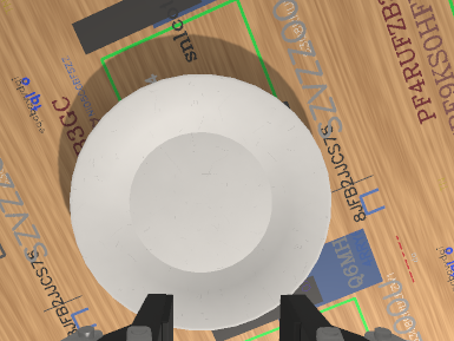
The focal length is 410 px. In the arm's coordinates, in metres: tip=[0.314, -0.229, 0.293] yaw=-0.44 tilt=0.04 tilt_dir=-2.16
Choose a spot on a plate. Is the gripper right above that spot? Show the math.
Plate: pixel (201, 199)
Where the gripper would land: (212, 197)
Error right in the image ≈ -0.011 m
Error up in the image ≈ -0.002 m
Image right, in the arm's axes = (cos(yaw), sin(yaw)) = (cos(-0.44), sin(-0.44)) = (0.905, -0.426)
Image up, in the arm's axes = (-sin(yaw), cos(yaw)) = (0.426, 0.905)
Move = error right × image right + error up × image up = -0.011 × (0.905, -0.426) + (-0.002) × (0.426, 0.905) = (-0.011, 0.003) m
Goal = tip + move = (0.314, -0.229) + (-0.011, 0.003) = (0.303, -0.226) m
Distance to move = √((-0.011)² + 0.003²) = 0.011 m
Lined up (within 0.02 m)? 0.011 < 0.02, so yes
